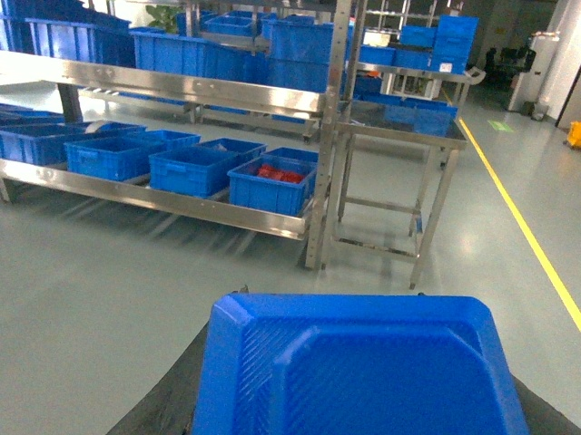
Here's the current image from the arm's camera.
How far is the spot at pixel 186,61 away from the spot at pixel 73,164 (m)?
0.83
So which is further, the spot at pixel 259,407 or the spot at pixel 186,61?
spot at pixel 186,61
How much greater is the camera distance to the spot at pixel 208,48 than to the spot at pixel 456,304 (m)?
1.45
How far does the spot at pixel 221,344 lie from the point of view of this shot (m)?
0.08
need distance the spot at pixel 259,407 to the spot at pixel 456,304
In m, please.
0.04
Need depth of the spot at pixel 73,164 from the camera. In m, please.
1.84
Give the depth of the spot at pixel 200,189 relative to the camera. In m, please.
1.78
